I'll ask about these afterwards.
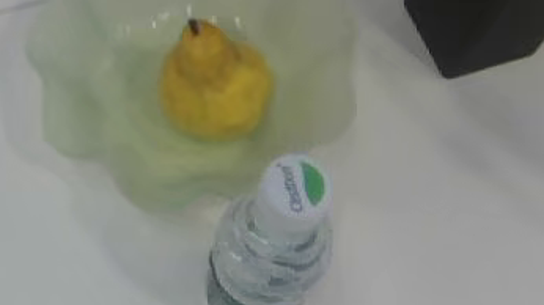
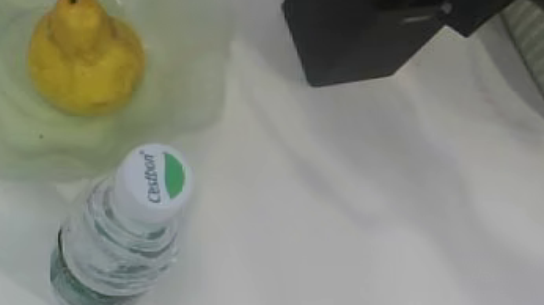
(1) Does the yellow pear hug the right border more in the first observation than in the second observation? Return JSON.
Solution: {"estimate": "yes"}
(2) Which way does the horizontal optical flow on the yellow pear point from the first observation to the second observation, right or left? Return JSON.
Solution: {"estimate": "left"}
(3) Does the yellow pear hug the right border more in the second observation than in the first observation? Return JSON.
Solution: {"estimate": "no"}
